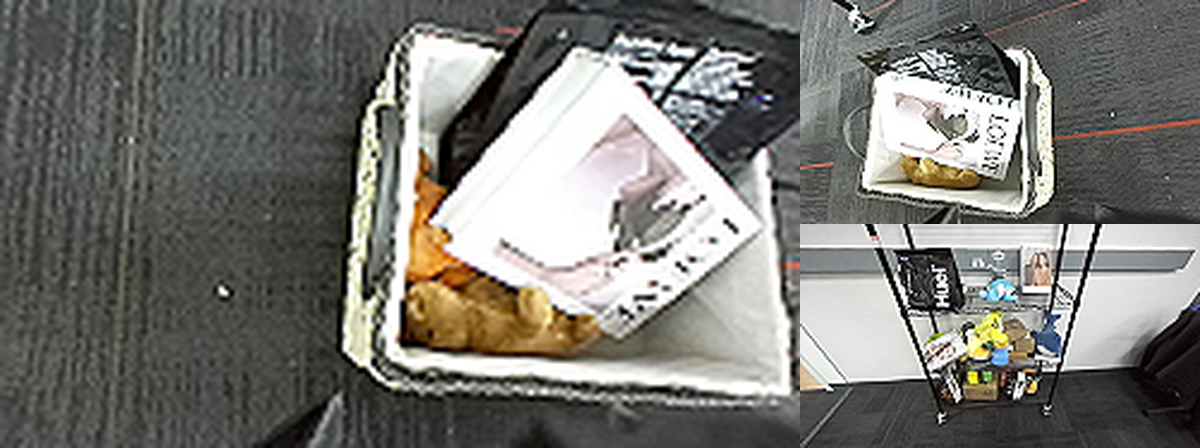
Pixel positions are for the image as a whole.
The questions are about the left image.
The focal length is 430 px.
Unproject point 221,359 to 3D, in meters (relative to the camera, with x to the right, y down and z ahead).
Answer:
(-0.172, 0.123, 0.423)

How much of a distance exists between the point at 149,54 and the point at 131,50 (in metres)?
0.019

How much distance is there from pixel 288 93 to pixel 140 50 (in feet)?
0.512

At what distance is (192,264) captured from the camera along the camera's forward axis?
1.410 ft

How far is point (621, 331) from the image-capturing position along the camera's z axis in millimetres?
457

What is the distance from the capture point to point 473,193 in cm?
33.8

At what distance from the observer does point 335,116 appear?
493 mm

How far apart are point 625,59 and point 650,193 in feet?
0.356

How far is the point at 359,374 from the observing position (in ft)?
1.493

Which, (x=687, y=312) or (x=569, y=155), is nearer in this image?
(x=569, y=155)

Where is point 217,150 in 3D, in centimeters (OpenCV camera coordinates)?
(-18.9, -9.1, 45.3)

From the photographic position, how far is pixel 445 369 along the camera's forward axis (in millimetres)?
303

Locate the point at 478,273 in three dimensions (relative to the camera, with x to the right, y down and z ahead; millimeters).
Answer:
(82, 37, 415)

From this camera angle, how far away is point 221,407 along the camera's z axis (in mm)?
416

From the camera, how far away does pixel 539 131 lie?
306 mm

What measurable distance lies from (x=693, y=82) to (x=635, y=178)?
0.087m

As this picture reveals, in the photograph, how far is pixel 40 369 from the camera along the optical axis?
0.383 meters

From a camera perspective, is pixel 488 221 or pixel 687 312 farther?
pixel 687 312

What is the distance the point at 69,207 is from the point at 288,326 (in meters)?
0.240

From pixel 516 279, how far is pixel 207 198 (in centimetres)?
31.9

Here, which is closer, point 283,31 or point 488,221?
point 488,221
